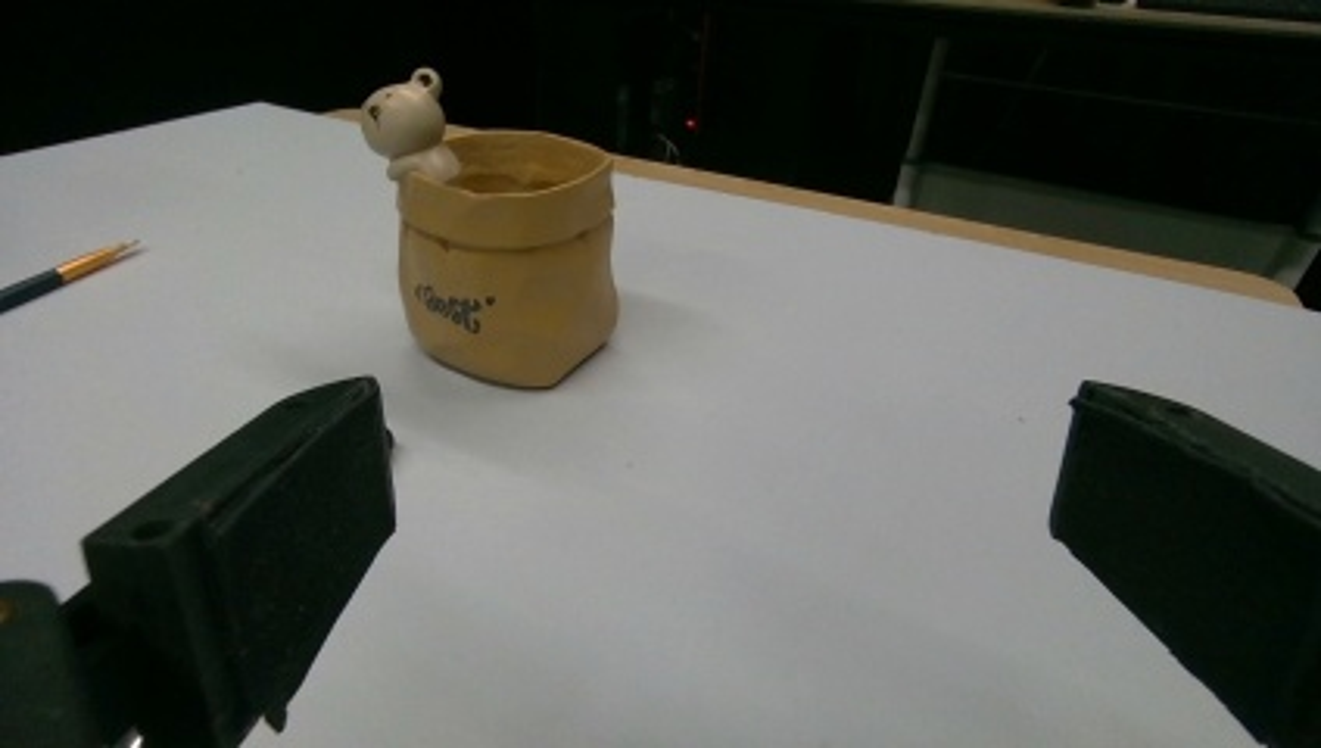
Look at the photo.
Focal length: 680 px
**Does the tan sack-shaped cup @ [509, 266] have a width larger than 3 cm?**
Yes.

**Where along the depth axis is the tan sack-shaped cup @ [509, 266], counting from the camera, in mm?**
Roughly 226 mm.

